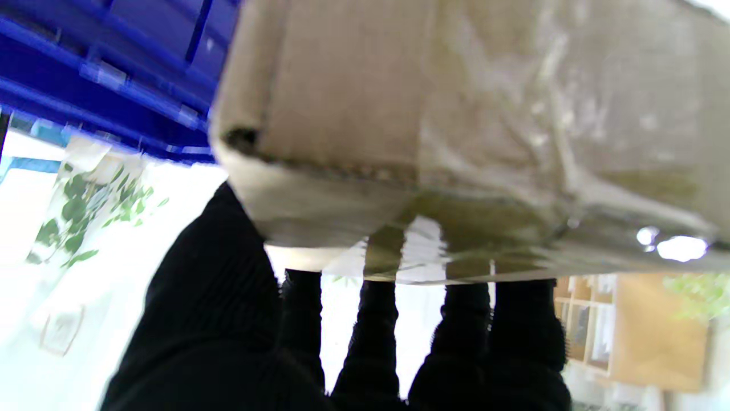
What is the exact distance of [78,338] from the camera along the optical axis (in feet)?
2.45

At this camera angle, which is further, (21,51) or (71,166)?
(71,166)

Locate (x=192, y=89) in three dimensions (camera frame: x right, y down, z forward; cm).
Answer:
(-10.2, -7.9, 19.0)

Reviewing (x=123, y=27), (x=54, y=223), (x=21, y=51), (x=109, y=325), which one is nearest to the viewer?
(x=123, y=27)

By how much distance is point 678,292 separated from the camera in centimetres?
57.8

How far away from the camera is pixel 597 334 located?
0.60m

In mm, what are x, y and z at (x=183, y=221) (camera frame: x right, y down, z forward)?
(-458, 9, 814)

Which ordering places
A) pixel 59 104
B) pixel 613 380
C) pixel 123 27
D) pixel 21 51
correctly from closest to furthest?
pixel 123 27 → pixel 21 51 → pixel 59 104 → pixel 613 380

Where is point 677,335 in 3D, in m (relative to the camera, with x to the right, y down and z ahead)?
(0.593, 0.218, 0.568)

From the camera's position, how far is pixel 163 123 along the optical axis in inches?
13.93

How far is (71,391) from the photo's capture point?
2.309 ft

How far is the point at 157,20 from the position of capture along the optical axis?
165mm

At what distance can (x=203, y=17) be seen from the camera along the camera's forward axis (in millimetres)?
184

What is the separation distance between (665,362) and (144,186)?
3.900 feet

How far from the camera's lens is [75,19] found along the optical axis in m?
0.14

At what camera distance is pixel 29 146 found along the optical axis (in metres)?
1.64

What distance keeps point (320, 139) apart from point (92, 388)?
0.98 meters

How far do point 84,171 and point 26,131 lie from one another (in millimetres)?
1037

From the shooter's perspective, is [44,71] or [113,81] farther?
[44,71]

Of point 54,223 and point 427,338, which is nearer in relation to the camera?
point 427,338

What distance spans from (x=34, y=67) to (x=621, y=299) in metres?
0.90

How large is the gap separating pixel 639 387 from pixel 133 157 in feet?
4.20

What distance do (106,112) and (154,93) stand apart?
18.6 cm
